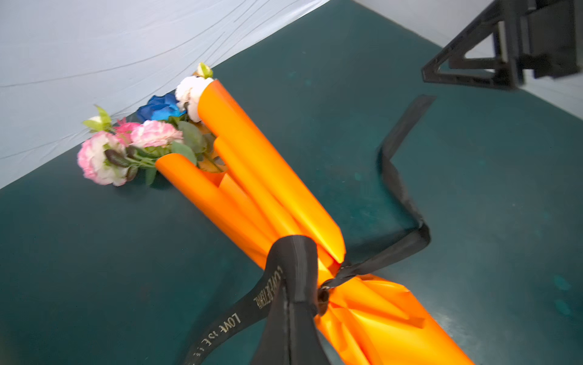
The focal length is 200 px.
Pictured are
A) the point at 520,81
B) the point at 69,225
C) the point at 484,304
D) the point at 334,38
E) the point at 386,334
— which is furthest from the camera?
the point at 334,38

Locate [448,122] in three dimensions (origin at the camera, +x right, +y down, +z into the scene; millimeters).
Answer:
(292, -93, 374)

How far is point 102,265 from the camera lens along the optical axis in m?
0.281

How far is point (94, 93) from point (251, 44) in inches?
12.73

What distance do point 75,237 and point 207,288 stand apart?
214 mm

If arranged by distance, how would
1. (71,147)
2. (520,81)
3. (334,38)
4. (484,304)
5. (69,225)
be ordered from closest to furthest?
(520,81)
(484,304)
(69,225)
(71,147)
(334,38)

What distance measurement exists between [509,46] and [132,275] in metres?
0.448

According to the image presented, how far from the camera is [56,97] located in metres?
0.309

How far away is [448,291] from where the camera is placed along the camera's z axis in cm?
26.3

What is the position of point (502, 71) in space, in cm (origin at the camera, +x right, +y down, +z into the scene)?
(16.6, -7.6, 15.8)

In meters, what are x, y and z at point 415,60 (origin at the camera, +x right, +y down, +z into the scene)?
(0.278, -0.239, 0.447)

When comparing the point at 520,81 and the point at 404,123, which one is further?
the point at 404,123

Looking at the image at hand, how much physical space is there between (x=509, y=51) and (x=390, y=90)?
27.3 centimetres

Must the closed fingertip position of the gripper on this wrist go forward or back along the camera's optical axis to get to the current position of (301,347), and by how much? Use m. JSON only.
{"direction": "back", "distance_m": 0.035}

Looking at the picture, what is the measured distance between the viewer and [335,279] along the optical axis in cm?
23.7

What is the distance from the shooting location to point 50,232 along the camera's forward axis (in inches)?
11.83

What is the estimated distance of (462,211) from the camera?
30.5 cm

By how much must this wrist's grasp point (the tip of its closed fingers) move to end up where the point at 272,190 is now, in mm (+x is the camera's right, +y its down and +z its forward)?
(-18, -37, 145)

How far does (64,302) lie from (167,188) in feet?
0.580

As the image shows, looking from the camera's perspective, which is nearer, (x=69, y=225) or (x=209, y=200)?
(x=209, y=200)

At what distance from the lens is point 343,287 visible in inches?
9.33

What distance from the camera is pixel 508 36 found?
149 millimetres

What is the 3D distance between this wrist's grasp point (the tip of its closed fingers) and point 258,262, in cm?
18.4

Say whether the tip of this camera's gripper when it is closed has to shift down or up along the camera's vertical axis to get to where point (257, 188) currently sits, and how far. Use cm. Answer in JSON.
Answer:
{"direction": "up", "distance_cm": 3.9}

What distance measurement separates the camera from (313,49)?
467mm

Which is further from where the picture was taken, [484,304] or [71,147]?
[71,147]

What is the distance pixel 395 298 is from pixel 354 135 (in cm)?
23.9
